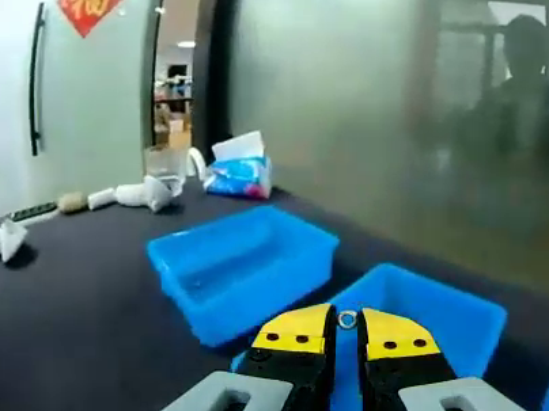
The camera is separated from the point at (222, 342) by 224 mm.
The camera is separated from the point at (181, 292) by 217 mm.
The camera is separated from the point at (489, 124) by 243 mm.
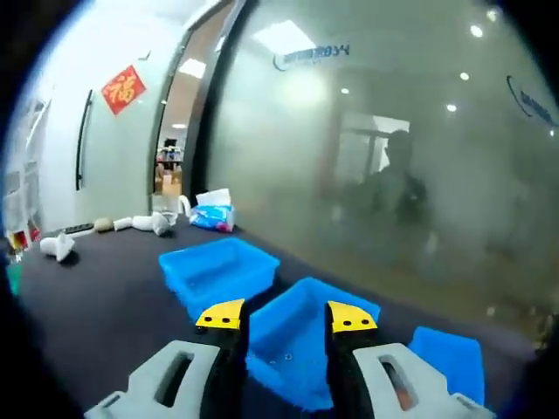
The camera is separated from the point at (131, 176) by 1084 mm.
The camera is separated from the point at (362, 70) by 289 mm.
The camera is separated from the point at (161, 243) by 359 mm.
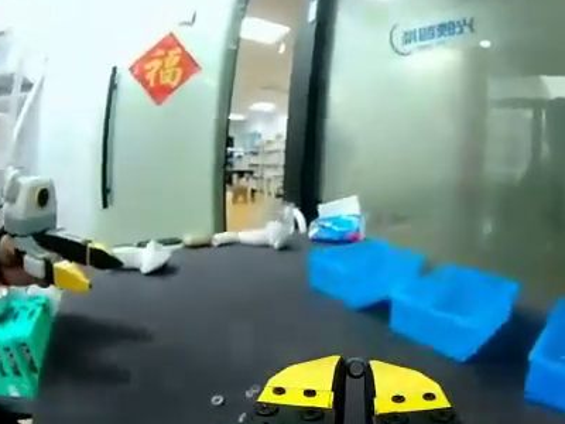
The camera is separated from the point at (552, 44) by 302 mm.
The camera is separated from the point at (406, 95) by 627 mm.
The camera is separated from the point at (387, 144) by 692 mm.
